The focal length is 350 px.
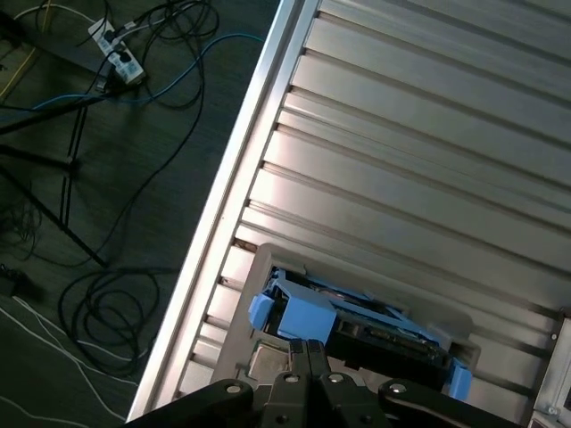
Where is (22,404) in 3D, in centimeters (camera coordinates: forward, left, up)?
(119.9, 90.2, -63.7)

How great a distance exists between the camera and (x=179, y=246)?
1.18 metres

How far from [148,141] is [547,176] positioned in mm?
1127

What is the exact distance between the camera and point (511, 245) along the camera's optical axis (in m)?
0.34

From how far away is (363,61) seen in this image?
1.136ft

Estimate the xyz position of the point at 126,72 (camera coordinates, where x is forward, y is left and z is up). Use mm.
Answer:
(1163, 530, 486)

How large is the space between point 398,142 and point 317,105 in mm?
87

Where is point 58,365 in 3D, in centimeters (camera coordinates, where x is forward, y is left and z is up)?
(119.3, 77.7, -50.1)

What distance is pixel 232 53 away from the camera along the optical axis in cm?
118.1

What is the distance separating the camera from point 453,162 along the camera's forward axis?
344 mm

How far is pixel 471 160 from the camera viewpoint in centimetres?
34.4

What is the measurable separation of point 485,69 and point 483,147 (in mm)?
77

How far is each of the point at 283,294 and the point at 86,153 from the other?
122.0cm

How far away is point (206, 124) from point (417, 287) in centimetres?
100.1

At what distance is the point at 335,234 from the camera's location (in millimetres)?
345

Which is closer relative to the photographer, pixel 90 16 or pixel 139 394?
pixel 139 394

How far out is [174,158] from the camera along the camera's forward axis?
1.18 meters

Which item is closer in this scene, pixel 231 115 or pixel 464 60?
pixel 464 60

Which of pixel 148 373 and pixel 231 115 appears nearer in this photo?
pixel 148 373

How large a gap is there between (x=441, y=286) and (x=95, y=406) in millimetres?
1301

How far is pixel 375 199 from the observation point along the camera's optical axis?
34.5 centimetres
